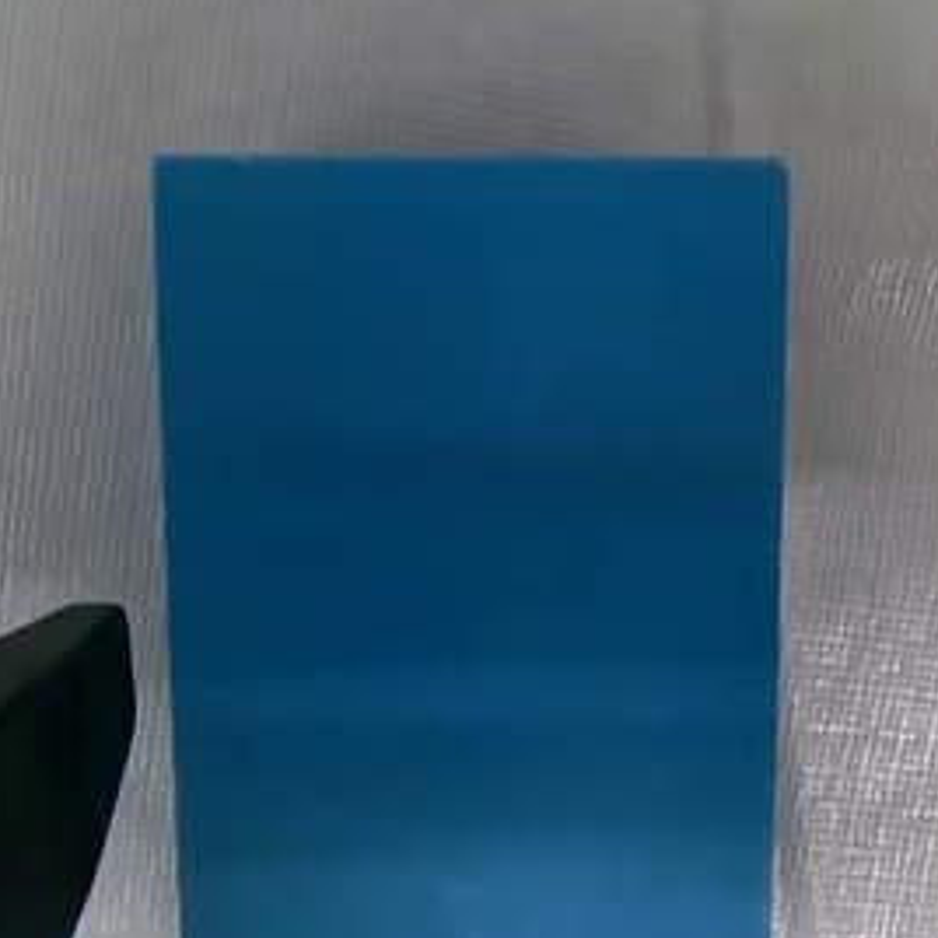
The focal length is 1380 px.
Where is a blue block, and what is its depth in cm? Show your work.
Pixel: (463, 712)
Edges: (173, 712), (778, 712)
Size in the image = 778 − 173 = 605 px
True size ≈ 3.9 cm
Distance = focal length × true size ÷ size in the image = 1380 × 3.9 ÷ 605 = 8.9 cm
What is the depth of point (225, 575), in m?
0.09
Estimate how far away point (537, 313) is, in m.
0.09
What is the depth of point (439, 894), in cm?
9.1
